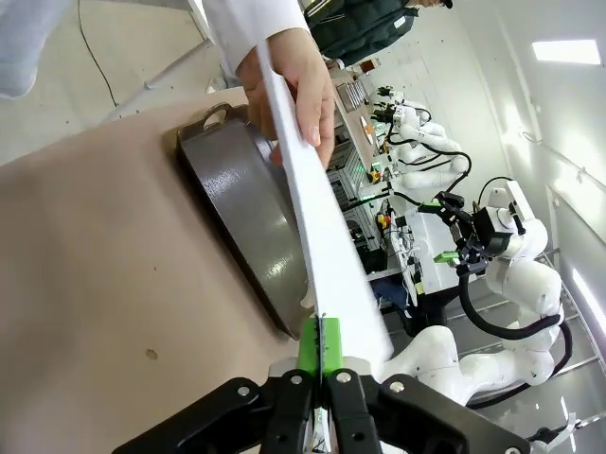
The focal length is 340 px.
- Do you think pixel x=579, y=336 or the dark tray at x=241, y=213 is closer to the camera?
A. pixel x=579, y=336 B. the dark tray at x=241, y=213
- B. the dark tray at x=241, y=213
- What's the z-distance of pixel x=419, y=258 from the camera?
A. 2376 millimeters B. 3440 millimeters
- A. 2376 millimeters
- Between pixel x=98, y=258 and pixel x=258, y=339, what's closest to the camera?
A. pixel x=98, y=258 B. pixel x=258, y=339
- A. pixel x=98, y=258
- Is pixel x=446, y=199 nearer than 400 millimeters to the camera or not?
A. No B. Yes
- A. No
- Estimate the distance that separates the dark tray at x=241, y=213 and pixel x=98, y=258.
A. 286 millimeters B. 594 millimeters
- A. 286 millimeters
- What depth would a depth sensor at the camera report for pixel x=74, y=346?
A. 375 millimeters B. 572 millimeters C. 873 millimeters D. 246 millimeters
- D. 246 millimeters
